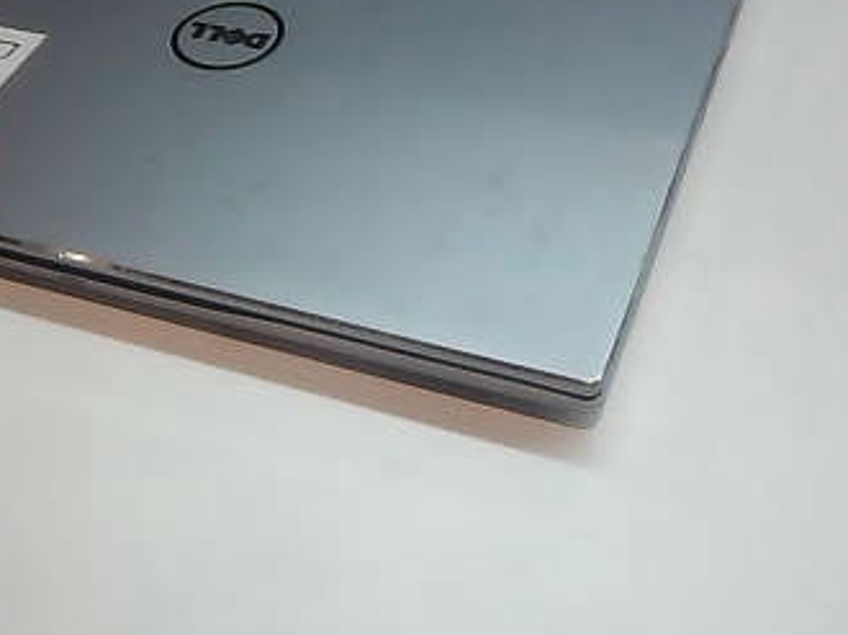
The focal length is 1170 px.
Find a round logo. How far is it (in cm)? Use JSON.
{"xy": [227, 34], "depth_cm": 41.2}
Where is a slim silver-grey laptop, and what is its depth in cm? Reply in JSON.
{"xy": [368, 124], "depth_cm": 37.2}
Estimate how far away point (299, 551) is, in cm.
29.5
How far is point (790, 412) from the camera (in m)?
0.309
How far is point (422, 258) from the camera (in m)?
0.331
